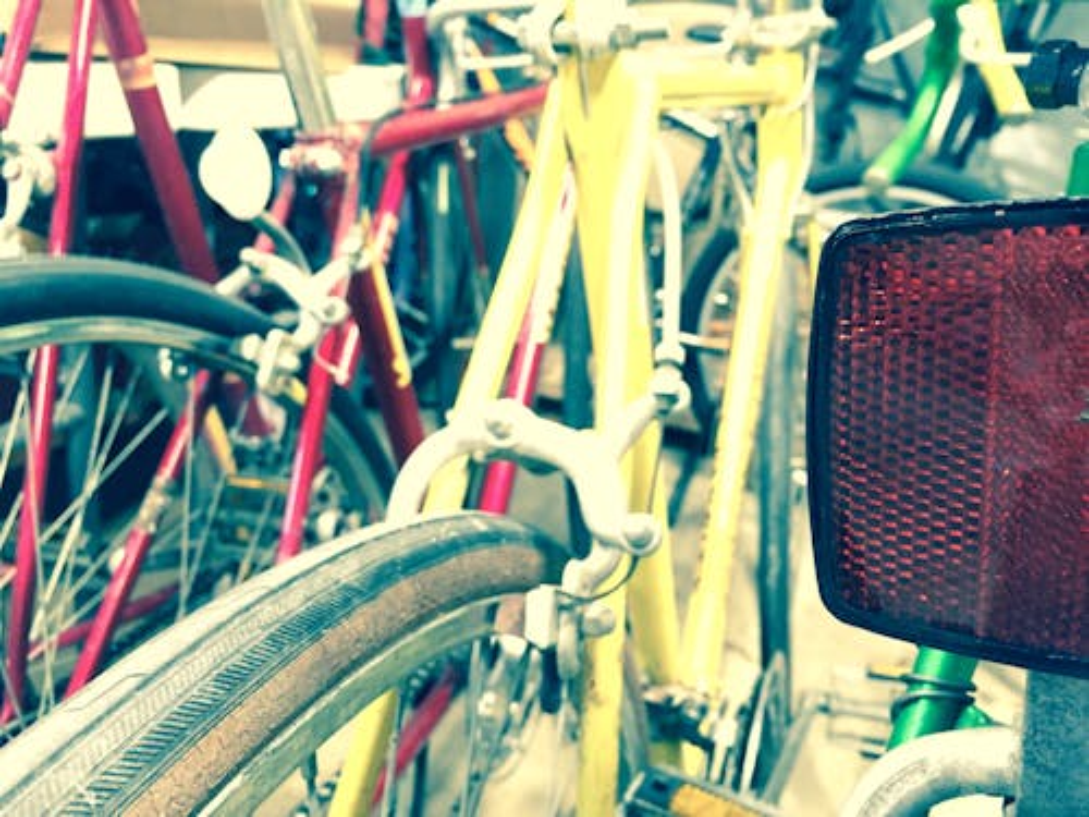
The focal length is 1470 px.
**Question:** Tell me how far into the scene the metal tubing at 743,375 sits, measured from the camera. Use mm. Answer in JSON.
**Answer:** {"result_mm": 1103}

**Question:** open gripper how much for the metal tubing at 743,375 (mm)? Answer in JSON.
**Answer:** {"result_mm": 26}

